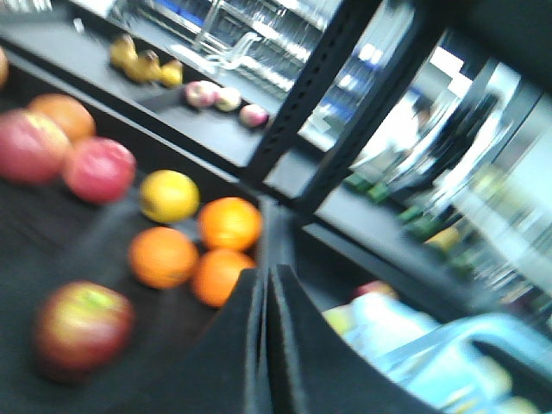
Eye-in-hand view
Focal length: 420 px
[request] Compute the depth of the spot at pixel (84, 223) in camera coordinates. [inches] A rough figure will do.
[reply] 23 inches
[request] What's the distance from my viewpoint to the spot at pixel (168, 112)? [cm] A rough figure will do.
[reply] 121 centimetres
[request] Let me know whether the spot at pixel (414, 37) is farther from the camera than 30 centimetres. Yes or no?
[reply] yes
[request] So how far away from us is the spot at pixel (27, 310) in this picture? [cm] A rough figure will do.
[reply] 42 centimetres
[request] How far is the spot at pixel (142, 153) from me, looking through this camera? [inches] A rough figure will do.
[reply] 31 inches
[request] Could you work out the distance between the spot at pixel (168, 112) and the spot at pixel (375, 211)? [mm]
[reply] 816 millimetres
